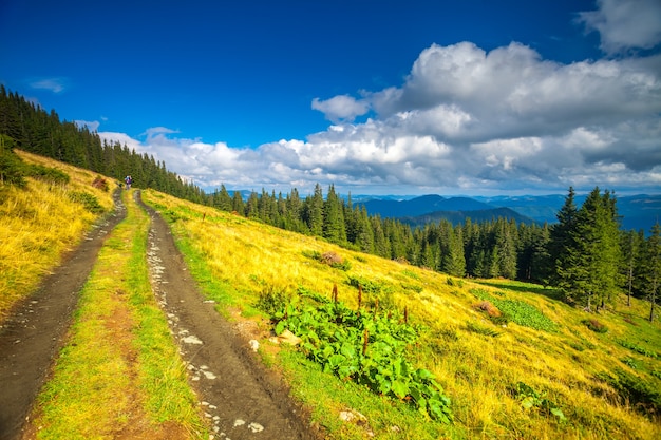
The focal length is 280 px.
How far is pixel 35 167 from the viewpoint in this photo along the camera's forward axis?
23.6 meters

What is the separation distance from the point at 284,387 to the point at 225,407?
1.21 m

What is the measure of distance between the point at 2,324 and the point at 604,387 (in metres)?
18.8

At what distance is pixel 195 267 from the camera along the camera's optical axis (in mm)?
13461

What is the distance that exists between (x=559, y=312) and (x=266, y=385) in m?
39.4

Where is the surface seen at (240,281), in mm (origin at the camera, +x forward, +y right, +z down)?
(12414, -4030, 2734)

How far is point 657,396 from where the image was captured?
8.21 m

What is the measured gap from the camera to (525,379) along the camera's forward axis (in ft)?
31.6

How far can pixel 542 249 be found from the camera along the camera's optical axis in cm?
7319

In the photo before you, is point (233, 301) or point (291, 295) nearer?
point (233, 301)

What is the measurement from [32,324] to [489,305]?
1077 inches

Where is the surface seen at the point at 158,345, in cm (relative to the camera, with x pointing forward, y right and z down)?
(653, -403, 295)

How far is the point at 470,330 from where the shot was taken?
50.9 ft

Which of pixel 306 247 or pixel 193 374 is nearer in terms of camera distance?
pixel 193 374

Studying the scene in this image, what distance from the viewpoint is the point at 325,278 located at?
1694 cm

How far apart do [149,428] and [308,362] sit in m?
3.40

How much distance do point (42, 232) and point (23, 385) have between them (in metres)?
10.4

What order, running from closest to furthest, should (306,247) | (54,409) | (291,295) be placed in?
(54,409), (291,295), (306,247)

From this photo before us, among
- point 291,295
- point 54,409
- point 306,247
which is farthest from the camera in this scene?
point 306,247

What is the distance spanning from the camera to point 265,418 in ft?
16.5

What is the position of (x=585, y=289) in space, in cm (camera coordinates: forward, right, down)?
(3775, 3461, 946)

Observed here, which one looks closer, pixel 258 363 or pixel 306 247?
pixel 258 363

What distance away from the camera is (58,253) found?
11.5 metres
